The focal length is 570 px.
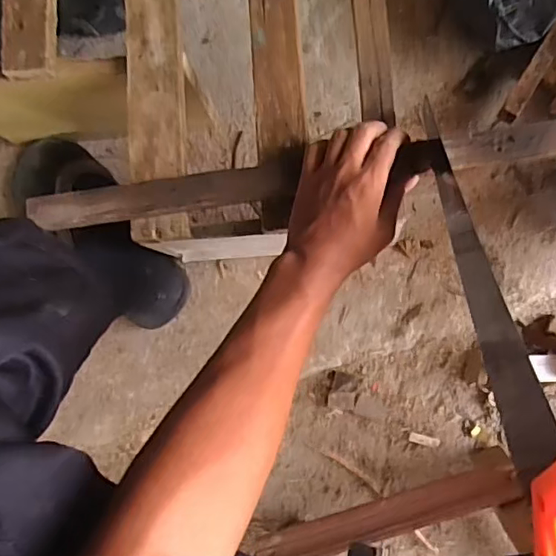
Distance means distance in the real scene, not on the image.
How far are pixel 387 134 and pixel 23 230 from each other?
30.6 cm

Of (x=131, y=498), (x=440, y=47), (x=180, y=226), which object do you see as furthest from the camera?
(x=440, y=47)

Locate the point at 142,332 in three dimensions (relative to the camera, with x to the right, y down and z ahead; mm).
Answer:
(-159, 63, 697)

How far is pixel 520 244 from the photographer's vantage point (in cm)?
64.6

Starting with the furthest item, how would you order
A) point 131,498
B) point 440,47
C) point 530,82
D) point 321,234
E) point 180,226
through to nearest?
point 440,47 → point 530,82 → point 180,226 → point 321,234 → point 131,498

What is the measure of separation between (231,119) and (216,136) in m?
0.028

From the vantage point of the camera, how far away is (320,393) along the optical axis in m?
0.700

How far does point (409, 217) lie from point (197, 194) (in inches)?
10.76

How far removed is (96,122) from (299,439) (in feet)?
1.478

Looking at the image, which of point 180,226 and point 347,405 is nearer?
point 180,226

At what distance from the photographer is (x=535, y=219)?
2.102 feet

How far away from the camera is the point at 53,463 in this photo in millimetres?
315

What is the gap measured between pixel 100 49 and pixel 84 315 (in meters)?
0.459

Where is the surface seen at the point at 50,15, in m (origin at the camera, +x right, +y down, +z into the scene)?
(-0.224, -0.260, 0.567)

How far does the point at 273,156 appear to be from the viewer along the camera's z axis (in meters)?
0.514

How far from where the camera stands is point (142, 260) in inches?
23.51

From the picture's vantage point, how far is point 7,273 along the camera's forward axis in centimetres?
41.0

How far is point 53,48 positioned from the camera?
0.564 m

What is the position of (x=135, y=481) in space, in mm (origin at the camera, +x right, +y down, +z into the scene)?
(-73, 105, 308)

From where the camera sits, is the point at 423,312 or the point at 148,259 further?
the point at 423,312

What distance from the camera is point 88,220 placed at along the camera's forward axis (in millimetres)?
523

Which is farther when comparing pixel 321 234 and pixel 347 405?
pixel 347 405

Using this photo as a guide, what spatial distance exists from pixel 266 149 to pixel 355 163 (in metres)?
0.102
